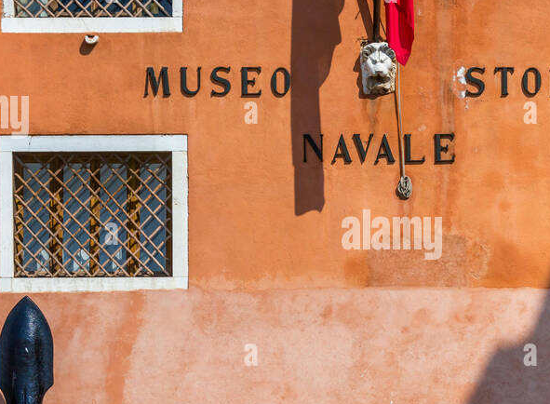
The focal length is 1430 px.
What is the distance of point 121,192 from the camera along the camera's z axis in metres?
10.5

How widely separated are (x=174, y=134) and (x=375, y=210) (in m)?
1.56

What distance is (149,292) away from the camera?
407 inches

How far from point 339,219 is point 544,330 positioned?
1.71 m

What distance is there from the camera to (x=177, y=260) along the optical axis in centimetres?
1037

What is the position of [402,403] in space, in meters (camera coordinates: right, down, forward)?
(0.92, 1.45, 10.20)

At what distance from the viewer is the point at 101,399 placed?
10.3m

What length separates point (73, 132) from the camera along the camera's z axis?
10.5 meters

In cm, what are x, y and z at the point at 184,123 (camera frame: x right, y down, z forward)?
(-65, -57, 1051)

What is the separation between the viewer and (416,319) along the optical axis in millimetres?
10295

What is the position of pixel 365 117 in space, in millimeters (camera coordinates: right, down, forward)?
(661, -616, 10466)

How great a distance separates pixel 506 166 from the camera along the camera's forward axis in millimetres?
10402

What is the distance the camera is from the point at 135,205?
10.5 meters

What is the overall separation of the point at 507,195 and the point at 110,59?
10.0ft

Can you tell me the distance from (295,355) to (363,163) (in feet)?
4.85

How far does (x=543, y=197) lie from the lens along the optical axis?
10.4 metres

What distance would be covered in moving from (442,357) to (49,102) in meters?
3.39

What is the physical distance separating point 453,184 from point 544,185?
672mm
